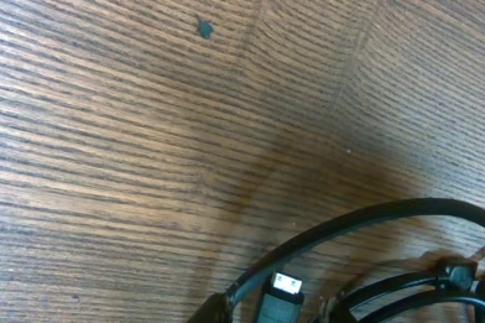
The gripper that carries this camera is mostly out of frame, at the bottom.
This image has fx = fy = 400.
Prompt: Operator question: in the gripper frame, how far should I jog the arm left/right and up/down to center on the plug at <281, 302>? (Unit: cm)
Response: right by 0.1 cm and down by 3.1 cm

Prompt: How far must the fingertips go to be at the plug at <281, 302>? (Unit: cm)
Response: 4.8 cm

